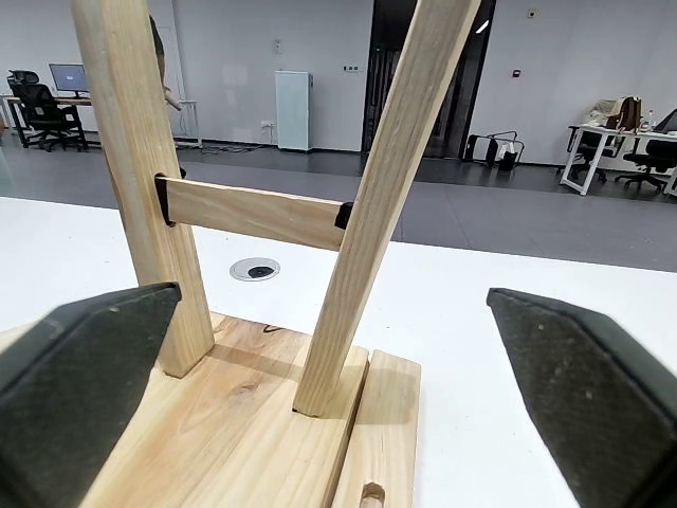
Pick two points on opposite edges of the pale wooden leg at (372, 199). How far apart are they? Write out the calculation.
True size ≈ 1.9 cm
Opposite edges: (357, 194), (400, 210)
Size in the image = √((400 − 357)² + (210 − 194)²) = 46 px
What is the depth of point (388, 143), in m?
0.13
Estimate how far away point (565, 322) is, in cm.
6.5
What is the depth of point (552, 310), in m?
0.07
